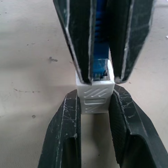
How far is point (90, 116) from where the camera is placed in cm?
8.9

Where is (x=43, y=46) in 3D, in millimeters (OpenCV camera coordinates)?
(-37, -35, 126)

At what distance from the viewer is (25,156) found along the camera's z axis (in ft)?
0.25

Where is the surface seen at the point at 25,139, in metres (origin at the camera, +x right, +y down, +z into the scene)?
(-0.034, 0.033, 0.081)

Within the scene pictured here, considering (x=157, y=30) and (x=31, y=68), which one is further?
(x=157, y=30)

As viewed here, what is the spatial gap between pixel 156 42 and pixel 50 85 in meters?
0.11

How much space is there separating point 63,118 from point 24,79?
0.06 metres

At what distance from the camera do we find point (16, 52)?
0.396 ft

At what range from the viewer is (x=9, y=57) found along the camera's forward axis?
11.7cm

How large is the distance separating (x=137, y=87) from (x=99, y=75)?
45mm

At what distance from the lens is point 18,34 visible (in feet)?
0.44

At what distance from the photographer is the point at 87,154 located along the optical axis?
0.08 m

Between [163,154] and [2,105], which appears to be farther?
[2,105]

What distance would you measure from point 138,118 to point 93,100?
0.091 feet

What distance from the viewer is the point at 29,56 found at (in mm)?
119

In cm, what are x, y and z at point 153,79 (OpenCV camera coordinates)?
(5.4, -0.4, 10.9)

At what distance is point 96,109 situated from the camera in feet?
0.29

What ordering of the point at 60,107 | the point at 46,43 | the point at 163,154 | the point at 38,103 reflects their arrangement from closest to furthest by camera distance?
1. the point at 163,154
2. the point at 60,107
3. the point at 38,103
4. the point at 46,43

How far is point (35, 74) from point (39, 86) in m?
0.01

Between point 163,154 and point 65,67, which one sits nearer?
point 163,154

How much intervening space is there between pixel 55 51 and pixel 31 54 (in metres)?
0.02

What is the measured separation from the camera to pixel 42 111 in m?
0.09

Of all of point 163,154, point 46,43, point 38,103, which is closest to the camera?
point 163,154
